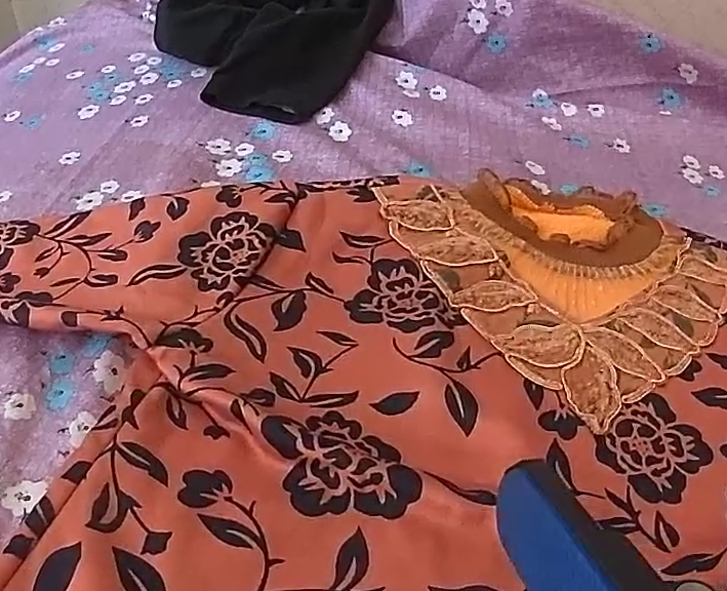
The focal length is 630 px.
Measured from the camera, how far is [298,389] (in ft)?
1.08

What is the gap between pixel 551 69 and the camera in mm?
642

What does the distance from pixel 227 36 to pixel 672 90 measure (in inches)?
19.28

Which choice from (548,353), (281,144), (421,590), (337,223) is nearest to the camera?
(421,590)

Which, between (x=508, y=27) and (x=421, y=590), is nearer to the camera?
(x=421, y=590)

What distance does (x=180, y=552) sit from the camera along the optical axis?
0.811 ft

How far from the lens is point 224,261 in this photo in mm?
398

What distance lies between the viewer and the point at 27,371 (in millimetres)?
324

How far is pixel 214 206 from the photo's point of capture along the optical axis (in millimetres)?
436

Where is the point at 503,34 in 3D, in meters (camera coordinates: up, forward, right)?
(0.278, 0.634, 0.163)

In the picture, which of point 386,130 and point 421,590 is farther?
point 386,130

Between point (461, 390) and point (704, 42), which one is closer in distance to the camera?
point (461, 390)

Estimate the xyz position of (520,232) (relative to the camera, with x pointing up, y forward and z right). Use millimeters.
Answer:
(44, 444, 114)

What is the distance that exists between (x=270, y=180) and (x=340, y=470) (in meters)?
0.29

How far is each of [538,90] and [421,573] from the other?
1.792 feet

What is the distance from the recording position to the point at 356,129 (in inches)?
22.37

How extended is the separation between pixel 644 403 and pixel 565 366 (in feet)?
0.18

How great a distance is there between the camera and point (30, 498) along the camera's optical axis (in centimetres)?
26.2

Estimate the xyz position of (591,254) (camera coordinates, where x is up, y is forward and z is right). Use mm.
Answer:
(28, 430, 164)

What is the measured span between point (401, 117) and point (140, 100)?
0.27 m

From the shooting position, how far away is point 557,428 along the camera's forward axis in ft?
1.05

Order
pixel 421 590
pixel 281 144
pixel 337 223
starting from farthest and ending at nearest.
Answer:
pixel 281 144 > pixel 337 223 > pixel 421 590

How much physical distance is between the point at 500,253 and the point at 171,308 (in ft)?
0.71
